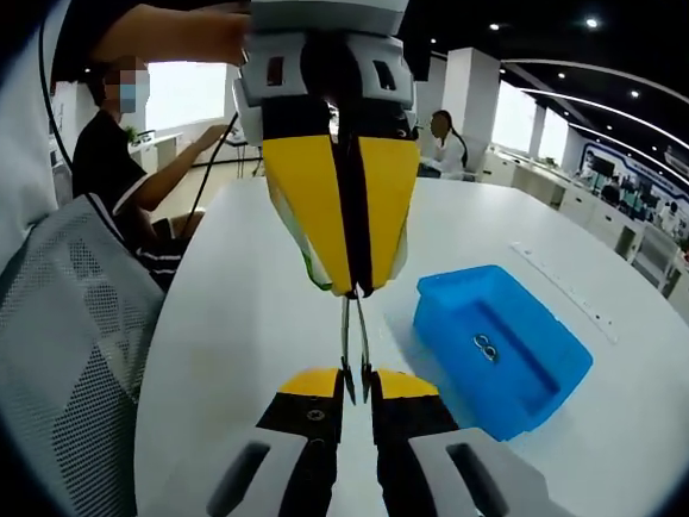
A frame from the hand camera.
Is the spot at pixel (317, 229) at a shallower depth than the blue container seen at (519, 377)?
yes
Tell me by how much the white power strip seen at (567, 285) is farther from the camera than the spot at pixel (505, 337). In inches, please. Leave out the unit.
3.6
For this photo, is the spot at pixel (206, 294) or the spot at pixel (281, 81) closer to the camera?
spot at pixel (281, 81)
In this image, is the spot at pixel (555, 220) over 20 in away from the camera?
yes
